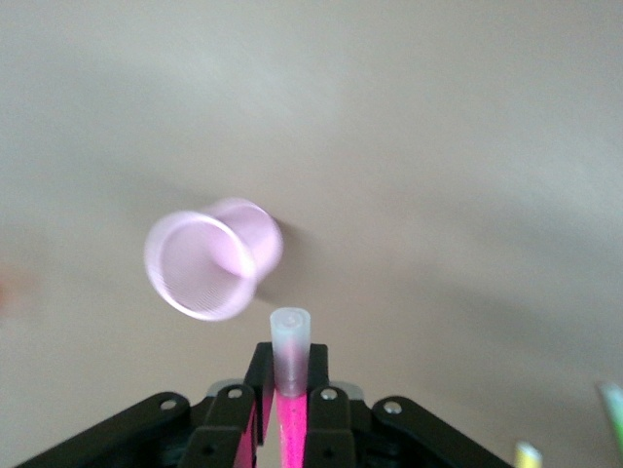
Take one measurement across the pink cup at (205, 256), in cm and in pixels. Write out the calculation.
Real span ≈ 12.7 cm
Opposite edges: (172, 304), (246, 200)
Span in pixels = √((246 − 172)² + (304 − 200)²) = 128 px
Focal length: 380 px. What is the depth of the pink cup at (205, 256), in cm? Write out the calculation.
Depth = focal length × real span / span in pixels = 380 × 12.7 / 128 = 37.7 cm
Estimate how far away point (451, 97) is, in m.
0.331
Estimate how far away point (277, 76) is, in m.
0.355
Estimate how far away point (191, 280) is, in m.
0.358
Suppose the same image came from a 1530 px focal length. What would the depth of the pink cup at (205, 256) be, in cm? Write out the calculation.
Depth = focal length × real span / span in pixels = 1530 × 12.7 / 128 = 151.8 cm
